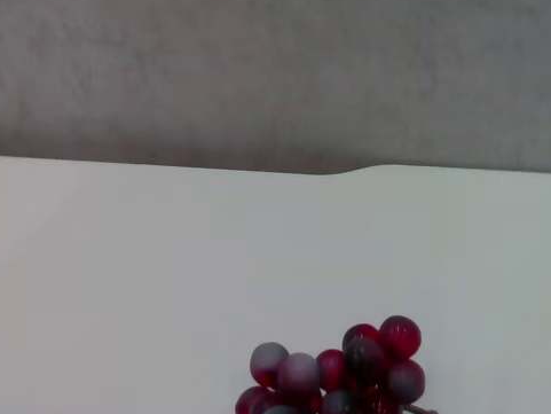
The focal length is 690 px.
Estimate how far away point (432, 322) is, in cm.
39.8
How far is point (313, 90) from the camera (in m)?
0.53
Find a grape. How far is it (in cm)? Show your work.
Position in the image: (400, 332)
Edges: (386, 350), (414, 322)
Size in pixels = √((414 − 386)² + (350 − 322)²) = 40 px
True size ≈ 1.8 cm
Distance from the camera = focal length × true size / size in pixels = 690 × 1.8 / 40 = 31.1 cm
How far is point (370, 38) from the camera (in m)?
0.49
